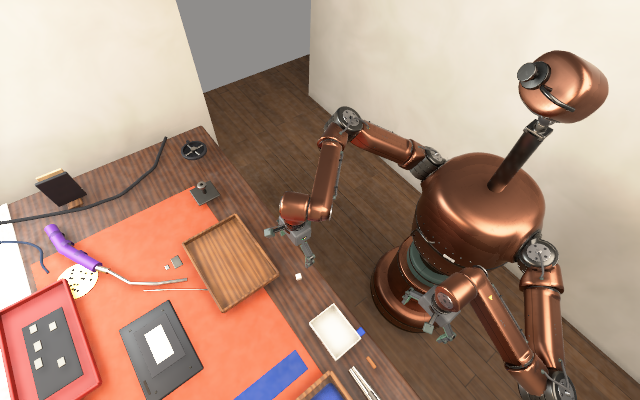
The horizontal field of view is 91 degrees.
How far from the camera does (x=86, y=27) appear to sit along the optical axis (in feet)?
4.647

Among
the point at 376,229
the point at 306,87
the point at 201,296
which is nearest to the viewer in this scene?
the point at 201,296

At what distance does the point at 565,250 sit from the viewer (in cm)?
175.6

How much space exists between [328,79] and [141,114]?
1551 mm

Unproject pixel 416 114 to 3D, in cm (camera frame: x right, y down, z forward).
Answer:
(66.1, -58.6, 214.5)

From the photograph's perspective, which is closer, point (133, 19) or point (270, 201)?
point (133, 19)

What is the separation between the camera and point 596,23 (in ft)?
3.958

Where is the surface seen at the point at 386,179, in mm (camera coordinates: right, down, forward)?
(545, -168, 2566)

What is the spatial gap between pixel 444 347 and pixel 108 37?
2.421 metres

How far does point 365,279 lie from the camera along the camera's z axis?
2062 mm

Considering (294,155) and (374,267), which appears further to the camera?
(294,155)

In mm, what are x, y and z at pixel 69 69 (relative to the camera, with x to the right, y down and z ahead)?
(-1186, -618, 1483)

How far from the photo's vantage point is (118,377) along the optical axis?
1.056m

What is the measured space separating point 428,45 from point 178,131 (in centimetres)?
165.4

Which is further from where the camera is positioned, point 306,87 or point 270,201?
point 306,87

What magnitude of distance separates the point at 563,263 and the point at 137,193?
7.641 feet

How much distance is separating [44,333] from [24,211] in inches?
24.68

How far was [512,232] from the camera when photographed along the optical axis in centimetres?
98.2

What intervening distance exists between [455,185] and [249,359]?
0.942 meters

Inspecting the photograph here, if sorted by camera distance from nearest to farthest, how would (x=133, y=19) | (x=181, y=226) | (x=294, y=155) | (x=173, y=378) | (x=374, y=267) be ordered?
(x=173, y=378), (x=181, y=226), (x=133, y=19), (x=374, y=267), (x=294, y=155)

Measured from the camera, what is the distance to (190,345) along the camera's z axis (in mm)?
1117

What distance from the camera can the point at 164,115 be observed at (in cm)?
194.3

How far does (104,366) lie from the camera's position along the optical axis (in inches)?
42.23
